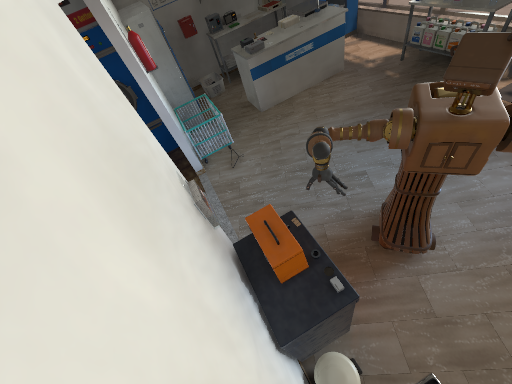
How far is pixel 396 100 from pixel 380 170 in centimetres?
136.7

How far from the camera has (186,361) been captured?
0.300m

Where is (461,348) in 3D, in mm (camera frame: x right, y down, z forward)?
(1347, 1026, 1518)

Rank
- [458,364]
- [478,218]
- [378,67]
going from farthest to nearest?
[378,67] → [478,218] → [458,364]

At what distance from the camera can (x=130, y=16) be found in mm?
2998

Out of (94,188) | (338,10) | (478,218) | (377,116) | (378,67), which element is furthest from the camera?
(378,67)

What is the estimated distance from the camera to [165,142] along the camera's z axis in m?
3.782

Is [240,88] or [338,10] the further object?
[240,88]

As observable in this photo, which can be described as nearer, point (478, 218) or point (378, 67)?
point (478, 218)

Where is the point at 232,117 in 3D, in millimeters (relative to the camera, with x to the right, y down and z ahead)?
(-416, -1319, 4102)

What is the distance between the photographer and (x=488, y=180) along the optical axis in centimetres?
217.8

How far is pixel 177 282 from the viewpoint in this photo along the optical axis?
403mm

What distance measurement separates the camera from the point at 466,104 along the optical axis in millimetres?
990

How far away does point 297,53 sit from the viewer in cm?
357.3

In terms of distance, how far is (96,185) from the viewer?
319 millimetres

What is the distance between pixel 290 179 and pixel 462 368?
6.767 feet

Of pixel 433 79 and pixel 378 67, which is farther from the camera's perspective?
pixel 378 67

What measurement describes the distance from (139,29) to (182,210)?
342.8cm

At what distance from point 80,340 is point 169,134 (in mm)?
3907

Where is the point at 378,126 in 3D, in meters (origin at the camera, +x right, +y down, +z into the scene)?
(0.608, -0.325, 1.150)

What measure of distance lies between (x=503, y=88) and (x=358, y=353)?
3.560 metres

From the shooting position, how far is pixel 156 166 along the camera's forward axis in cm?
70.7

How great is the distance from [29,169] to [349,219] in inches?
94.05
